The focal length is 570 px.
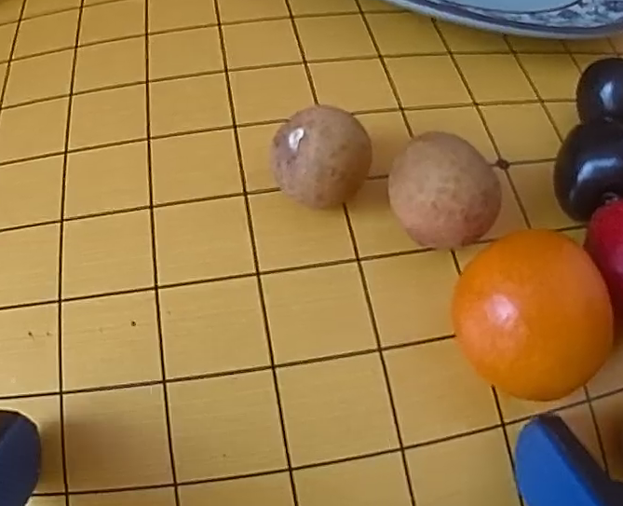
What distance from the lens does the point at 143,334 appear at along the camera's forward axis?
0.122 m

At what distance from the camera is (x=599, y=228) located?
0.119 metres

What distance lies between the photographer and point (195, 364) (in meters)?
0.120

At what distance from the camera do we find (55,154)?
144 millimetres

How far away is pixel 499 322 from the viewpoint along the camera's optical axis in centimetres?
10.4

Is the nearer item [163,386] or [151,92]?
[163,386]

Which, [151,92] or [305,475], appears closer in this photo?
[305,475]

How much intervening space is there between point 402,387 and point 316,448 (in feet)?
0.076

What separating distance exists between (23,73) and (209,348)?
0.111 m

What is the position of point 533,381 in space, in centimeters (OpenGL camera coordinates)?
(4.4, -2.5, -10.5)

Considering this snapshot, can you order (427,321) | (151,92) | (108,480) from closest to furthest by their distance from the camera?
(108,480) → (427,321) → (151,92)

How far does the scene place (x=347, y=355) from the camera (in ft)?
0.403

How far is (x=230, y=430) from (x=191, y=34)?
0.122m

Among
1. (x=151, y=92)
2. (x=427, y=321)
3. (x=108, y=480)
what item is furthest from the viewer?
(x=151, y=92)

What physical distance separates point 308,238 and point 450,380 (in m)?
0.047

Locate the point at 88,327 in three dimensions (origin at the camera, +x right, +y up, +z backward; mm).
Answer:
(-51, -17, -122)

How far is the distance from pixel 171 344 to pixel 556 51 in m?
0.158

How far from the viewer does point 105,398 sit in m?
0.115

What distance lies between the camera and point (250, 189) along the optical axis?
142 mm

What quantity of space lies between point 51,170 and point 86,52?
0.047 m

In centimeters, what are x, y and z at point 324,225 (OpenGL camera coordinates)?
(0.3, 0.7, -13.8)

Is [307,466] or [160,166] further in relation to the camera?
[160,166]

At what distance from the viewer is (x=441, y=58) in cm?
17.0
